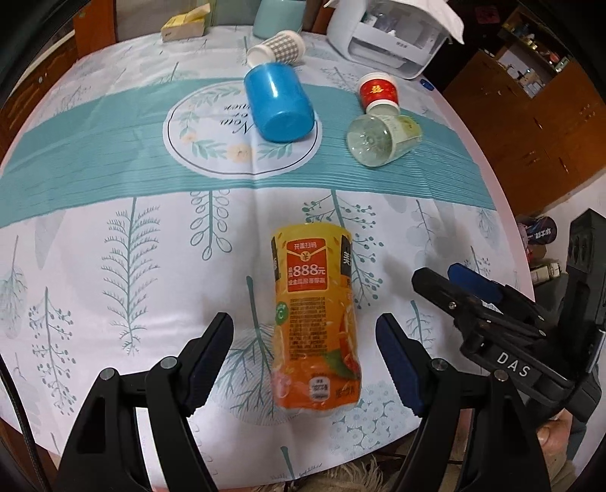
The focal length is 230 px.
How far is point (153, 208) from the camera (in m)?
0.185
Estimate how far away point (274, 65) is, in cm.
21.0
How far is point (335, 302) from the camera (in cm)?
14.3
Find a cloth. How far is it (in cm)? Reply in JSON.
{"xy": [146, 197], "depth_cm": 18.6}
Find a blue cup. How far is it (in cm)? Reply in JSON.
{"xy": [280, 106], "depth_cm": 20.2}
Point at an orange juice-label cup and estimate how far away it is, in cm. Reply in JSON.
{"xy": [316, 366], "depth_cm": 12.9}
